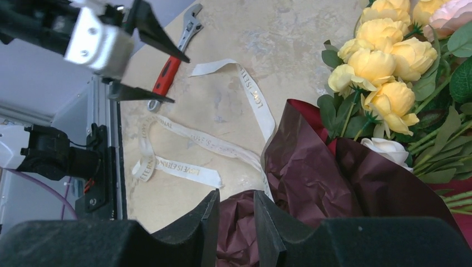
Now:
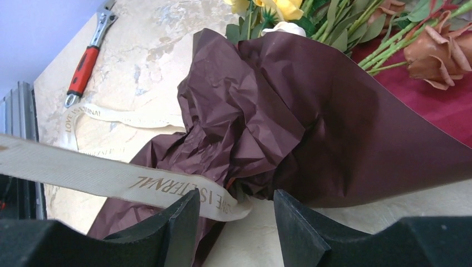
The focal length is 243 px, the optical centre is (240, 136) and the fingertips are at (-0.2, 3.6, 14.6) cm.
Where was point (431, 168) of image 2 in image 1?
out of view
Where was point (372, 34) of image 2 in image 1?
out of view
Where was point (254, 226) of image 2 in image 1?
out of view
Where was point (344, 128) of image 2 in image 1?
out of view
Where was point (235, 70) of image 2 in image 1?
[331, 180]
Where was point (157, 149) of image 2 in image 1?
[240, 210]
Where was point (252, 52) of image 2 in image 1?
[348, 153]
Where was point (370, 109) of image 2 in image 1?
out of view
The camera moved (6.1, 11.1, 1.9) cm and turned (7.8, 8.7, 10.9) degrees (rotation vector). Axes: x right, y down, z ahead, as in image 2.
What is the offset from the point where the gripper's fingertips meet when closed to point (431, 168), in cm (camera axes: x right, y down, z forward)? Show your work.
In image 1: out of view, so can't triangulate
Depth ≈ 13.3 cm
Right of the camera ≈ 10.7 cm
Down from the camera ≈ 1.8 cm
From the fingertips = (right, down, depth) - fingertips = (10.7, 1.8, 13.3) - (-0.2, 3.6, 14.6) = (10.9, -1.8, -1.3) cm
Between the fingers? no
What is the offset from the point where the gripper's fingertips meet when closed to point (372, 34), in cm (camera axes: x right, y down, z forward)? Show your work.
In image 1: out of view, so can't triangulate
Depth ≈ 21.3 cm
Right of the camera ≈ 11.7 cm
Down from the camera ≈ -9.1 cm
From the fingertips = (right, down, depth) - fingertips = (11.7, -9.1, 21.3) - (-0.2, 3.6, 14.6) = (11.9, -12.7, 6.7) cm
Between the fingers? no
